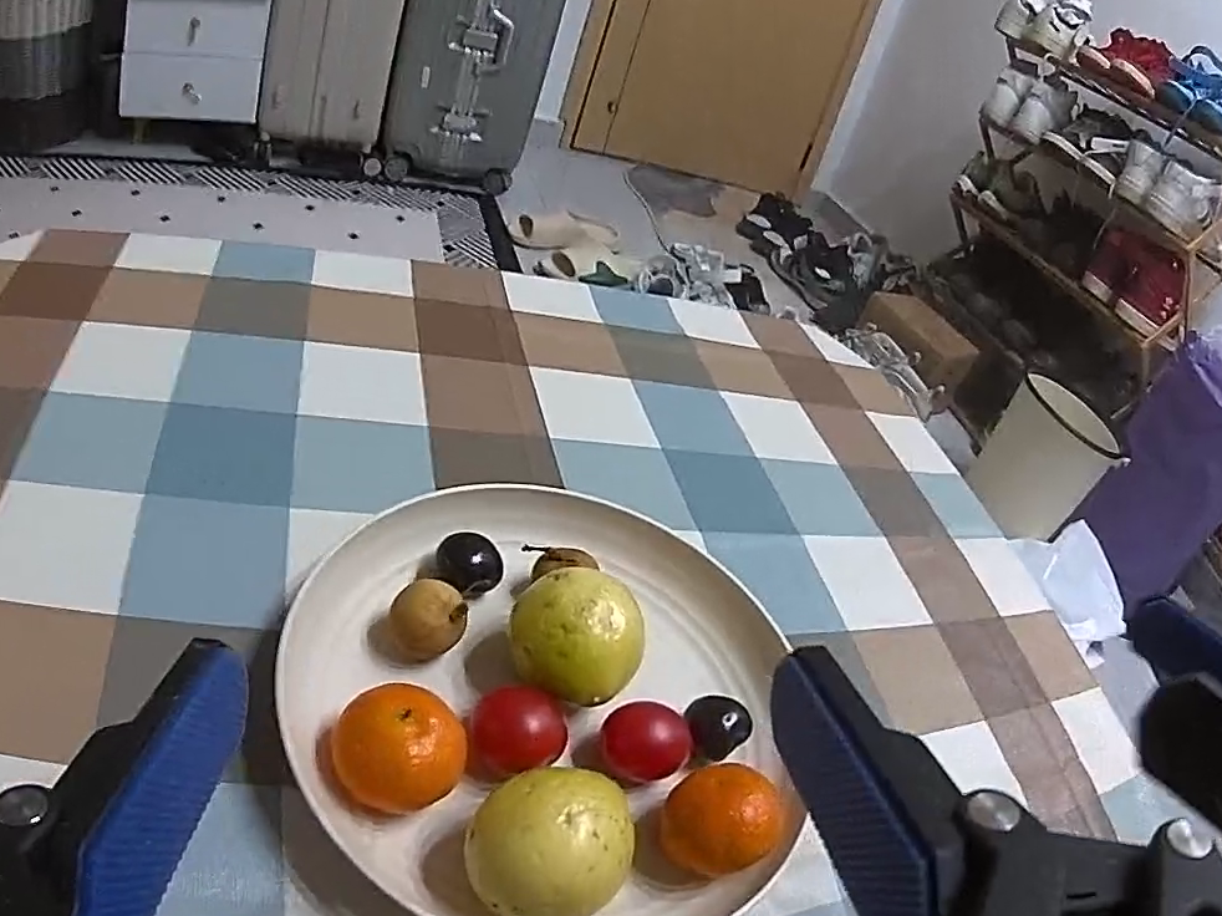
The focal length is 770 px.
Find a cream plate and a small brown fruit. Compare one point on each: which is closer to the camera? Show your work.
Cream plate: at (712, 641), depth ≈ 30.7 cm
Small brown fruit: at (428, 614), depth ≈ 26.0 cm
Compare the depths: 26.0 < 30.7
Answer: small brown fruit
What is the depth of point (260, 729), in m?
0.236
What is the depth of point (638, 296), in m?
0.560
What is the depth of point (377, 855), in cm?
20.5
